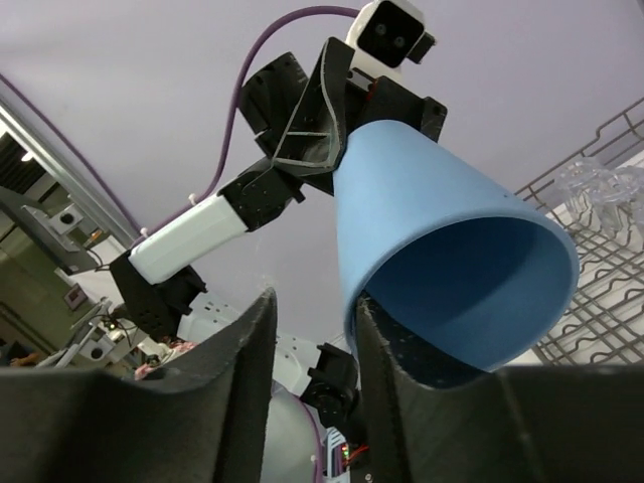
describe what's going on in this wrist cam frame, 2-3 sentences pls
A black gripper in the foreground is at the rim of a light blue cup, while another black gripper on a white and black robot arm is at the cup's base. A wire rack with some clear items on it is at the right, against a plain pale wall. Other equipment is visible in the background at the left.

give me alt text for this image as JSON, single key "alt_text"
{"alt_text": "Two black robot grippers at a light blue cup, with a wire rack to the right"}

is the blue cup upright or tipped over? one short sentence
It's tipped on its side, with its open end facing down and to the right.

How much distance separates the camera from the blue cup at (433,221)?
Approximately 12.8 centimetres.

